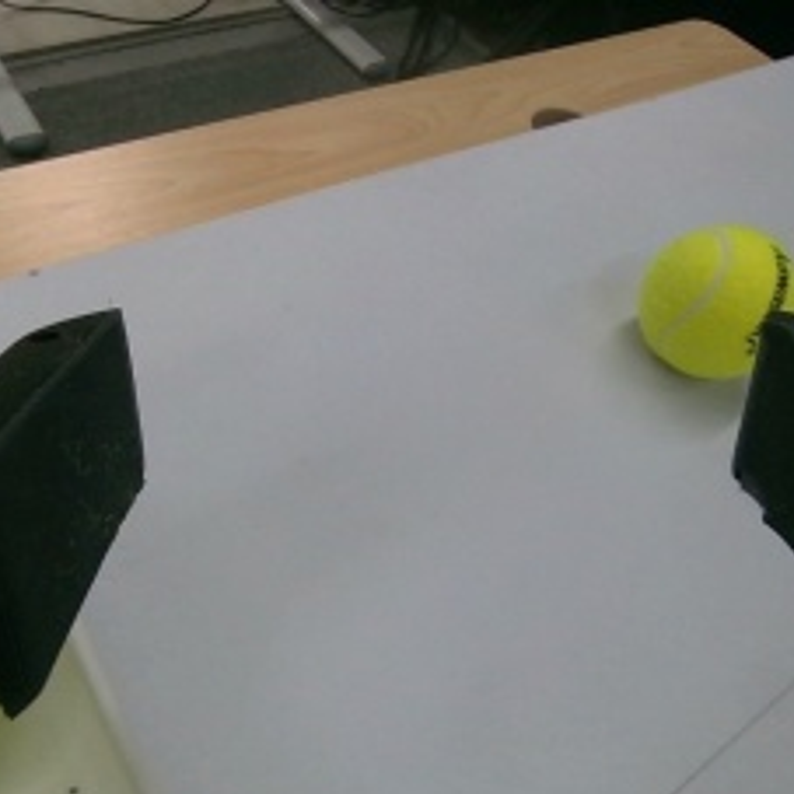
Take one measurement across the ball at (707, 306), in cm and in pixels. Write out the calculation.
Real size: about 6.5 cm
Opposite edges: (665, 361), (767, 232)
Size in pixels = sqrt((767 - 665)^2 + (361 - 232)^2) = 164 px
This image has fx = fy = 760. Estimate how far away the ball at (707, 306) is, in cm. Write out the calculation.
Distance from the camera = focal length * real size / size in pixels = 760 * 6.5 / 164 = 30.1 cm
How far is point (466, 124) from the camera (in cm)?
49.0
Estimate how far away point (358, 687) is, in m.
0.24
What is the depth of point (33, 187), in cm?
39.1
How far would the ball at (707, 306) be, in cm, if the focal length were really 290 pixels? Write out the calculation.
Distance from the camera = focal length * real size / size in pixels = 290 * 6.5 / 164 = 11.5 cm
